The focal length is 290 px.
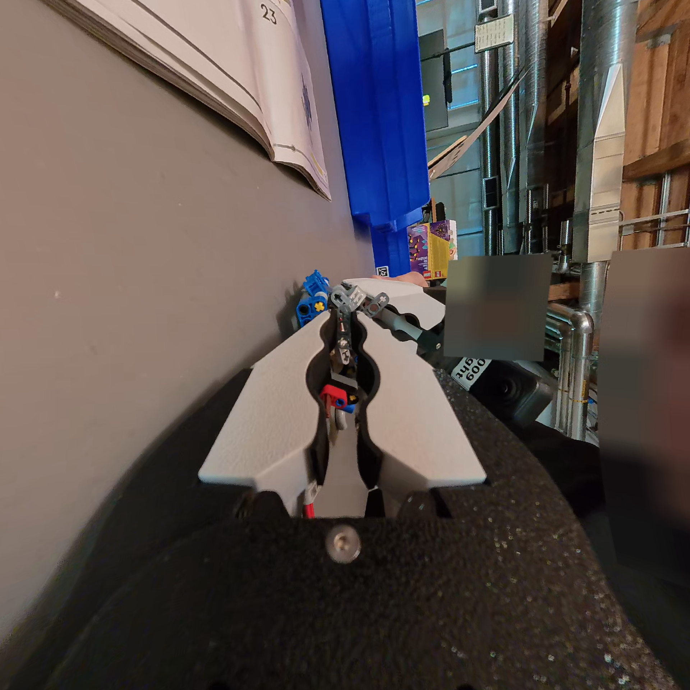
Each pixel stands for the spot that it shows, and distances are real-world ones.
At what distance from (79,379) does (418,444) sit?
77 millimetres

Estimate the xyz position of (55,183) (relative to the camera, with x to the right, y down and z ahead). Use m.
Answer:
(-0.060, -0.034, 0.060)

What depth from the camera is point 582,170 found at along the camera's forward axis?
117.42 inches

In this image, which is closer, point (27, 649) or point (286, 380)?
point (27, 649)

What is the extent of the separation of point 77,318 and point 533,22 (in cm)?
664.5

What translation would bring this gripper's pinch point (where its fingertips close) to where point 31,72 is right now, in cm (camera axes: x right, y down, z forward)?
(-6.3, -4.0, -9.5)

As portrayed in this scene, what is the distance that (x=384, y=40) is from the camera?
1.061 ft

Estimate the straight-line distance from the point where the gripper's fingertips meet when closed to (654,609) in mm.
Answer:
317

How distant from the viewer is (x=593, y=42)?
2647mm

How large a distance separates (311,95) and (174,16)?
0.20m

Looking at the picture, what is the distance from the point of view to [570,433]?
11.128 feet

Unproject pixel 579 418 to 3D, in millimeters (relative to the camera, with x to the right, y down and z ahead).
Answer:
(2691, 843, 3322)

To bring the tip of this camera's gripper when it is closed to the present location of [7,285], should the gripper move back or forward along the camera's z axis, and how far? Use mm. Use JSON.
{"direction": "back", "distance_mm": 101}

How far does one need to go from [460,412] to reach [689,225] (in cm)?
433.5

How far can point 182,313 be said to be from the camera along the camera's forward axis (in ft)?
0.30

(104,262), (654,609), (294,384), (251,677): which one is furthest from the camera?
(654,609)

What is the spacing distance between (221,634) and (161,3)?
0.483 feet

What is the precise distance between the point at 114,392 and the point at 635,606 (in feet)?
1.18

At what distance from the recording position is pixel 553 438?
0.36m

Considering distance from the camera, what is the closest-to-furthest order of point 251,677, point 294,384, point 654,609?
point 251,677, point 294,384, point 654,609

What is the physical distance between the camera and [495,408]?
236mm

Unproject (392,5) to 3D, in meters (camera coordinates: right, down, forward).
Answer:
(0.051, -0.366, 0.312)

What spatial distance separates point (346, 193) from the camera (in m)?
0.38

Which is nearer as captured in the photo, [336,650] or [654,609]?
[336,650]

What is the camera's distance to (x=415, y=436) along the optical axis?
0.07m

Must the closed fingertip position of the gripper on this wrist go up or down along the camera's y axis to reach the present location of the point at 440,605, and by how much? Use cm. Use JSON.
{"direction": "down", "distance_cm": 5.3}

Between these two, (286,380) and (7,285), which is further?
(286,380)
